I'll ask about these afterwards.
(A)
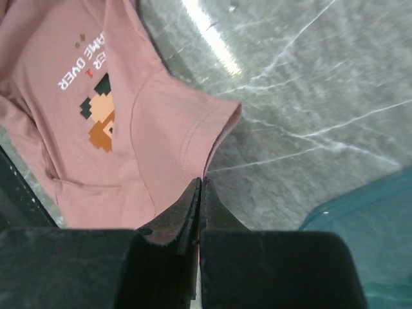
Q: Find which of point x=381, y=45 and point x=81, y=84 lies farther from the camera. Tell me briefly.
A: Point x=81, y=84, I'd say.
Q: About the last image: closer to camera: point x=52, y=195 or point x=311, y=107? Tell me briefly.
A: Point x=311, y=107.
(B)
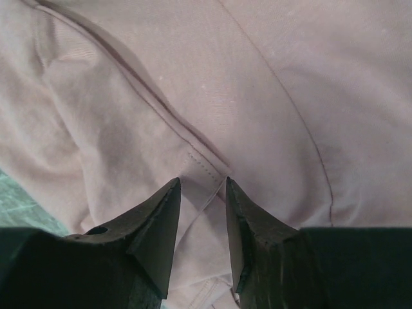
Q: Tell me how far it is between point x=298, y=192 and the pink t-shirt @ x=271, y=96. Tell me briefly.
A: Roughly 6.5 cm in a straight line.
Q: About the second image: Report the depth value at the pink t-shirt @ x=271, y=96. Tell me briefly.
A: Roughly 14.0 cm.
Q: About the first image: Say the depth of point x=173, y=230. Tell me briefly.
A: Close to 7.6 cm.
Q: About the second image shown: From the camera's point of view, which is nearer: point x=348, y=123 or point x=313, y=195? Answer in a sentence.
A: Point x=348, y=123 is in front.
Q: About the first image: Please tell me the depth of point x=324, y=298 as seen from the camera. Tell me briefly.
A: 2.9 cm or so.
